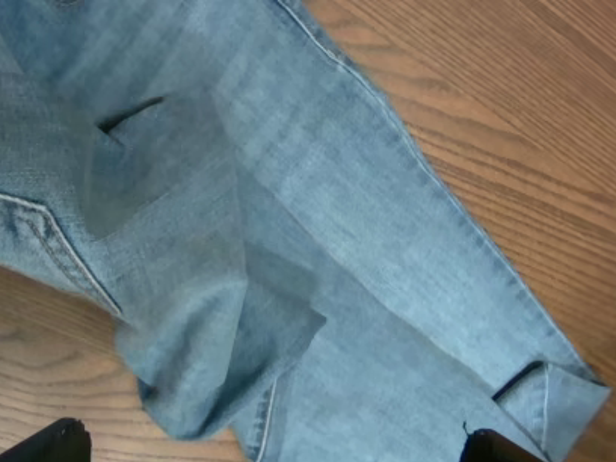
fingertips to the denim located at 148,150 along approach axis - 9 inches
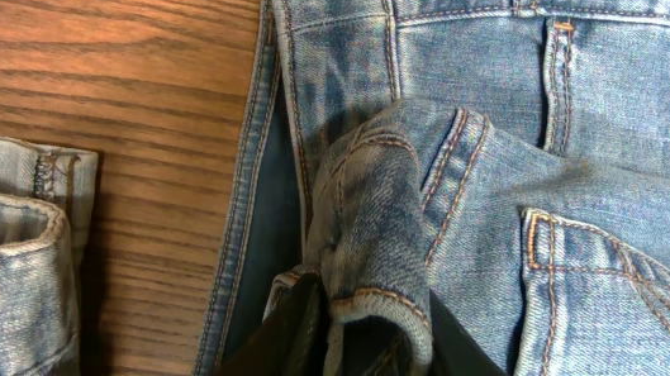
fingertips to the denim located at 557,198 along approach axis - 2 inches
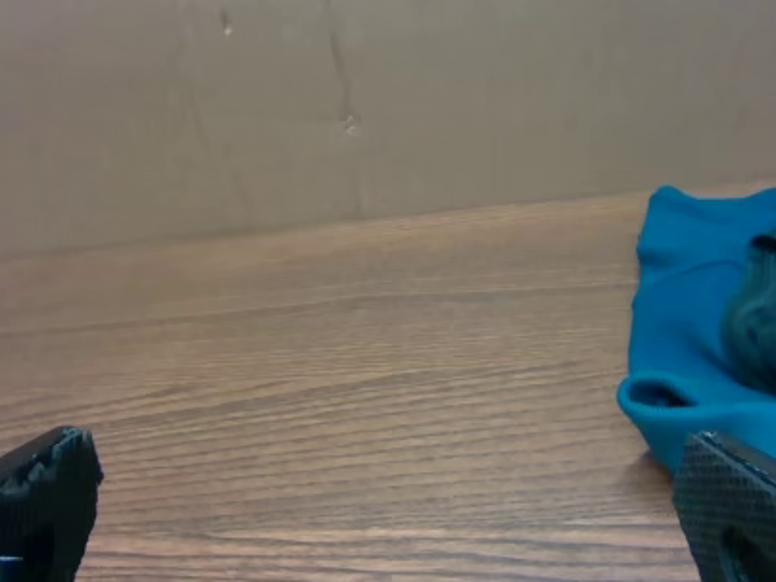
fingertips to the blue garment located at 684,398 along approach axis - 7 inches
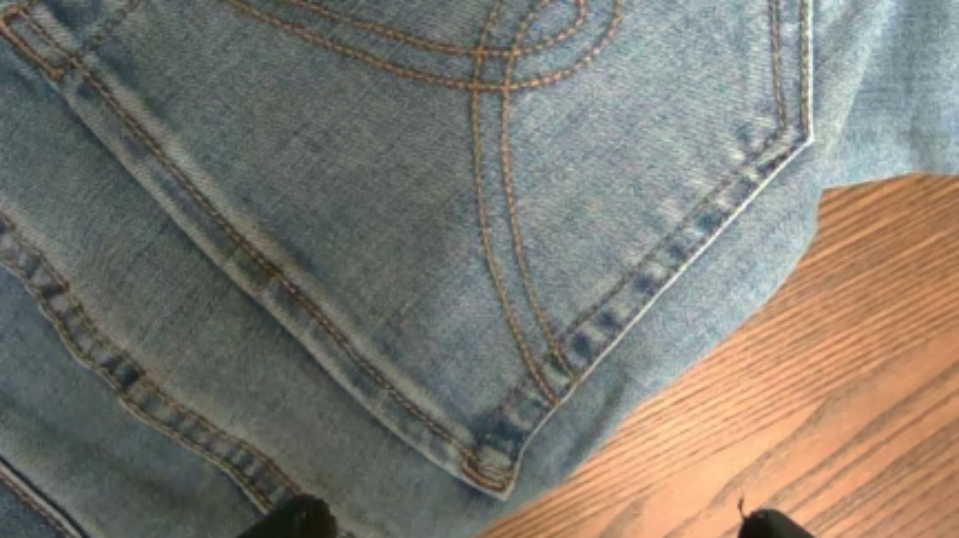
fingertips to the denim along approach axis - 4 inches
